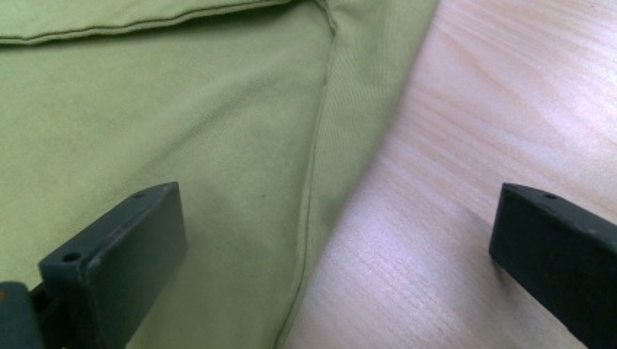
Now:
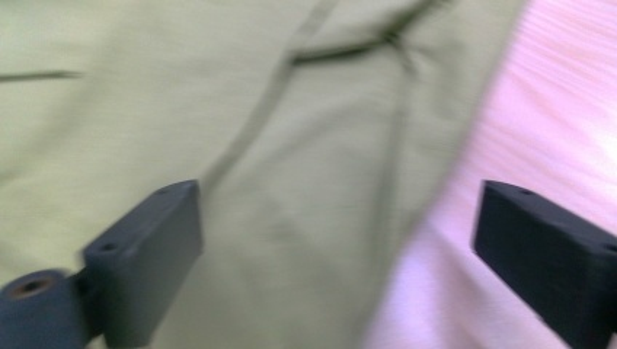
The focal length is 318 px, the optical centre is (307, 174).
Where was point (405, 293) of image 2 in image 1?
[329, 292]
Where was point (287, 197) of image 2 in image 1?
[189, 190]
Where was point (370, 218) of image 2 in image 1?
[288, 207]
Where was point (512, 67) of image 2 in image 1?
[441, 25]
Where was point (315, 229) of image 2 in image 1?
[222, 226]
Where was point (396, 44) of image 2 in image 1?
[319, 2]
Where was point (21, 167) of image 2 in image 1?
out of view
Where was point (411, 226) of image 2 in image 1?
[335, 212]
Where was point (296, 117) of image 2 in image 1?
[200, 92]
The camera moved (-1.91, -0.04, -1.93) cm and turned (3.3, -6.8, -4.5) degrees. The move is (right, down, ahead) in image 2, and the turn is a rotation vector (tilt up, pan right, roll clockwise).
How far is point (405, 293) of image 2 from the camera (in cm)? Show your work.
Match in image 1: (329, 292)
Lens distortion: small
Corrected for the turn = (329, 292) rotated by (-3.3, 6.8, 4.5) degrees = (358, 318)
Parallax in x = 358 - 405 = -47 px
Pixels from centre = 358 - 307 = 51 px
Depth = (focal length · move right - pixels from centre · move ahead) / parallax = (318 · (-1.91) - 51 · (-1.93)) / (-47) = (-607.38 - (-98.43)) / (-47) = -508.95 / (-47) = 10.8 cm
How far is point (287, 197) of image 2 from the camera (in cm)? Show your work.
Match in image 1: (189, 190)
Lens distortion: small
Corrected for the turn = (189, 190) rotated by (-3.3, 6.8, 4.5) degrees = (228, 200)
Parallax in x = 228 - 287 = -59 px
Pixels from centre = 228 - 307 = -79 px
Depth = (focal length · move right - pixels from centre · move ahead) / parallax = (318 · (-1.91) - (-79) · (-1.93)) / (-59) = (-607.38 - 152.47) / (-59) = -759.85 / (-59) = 12.9 cm
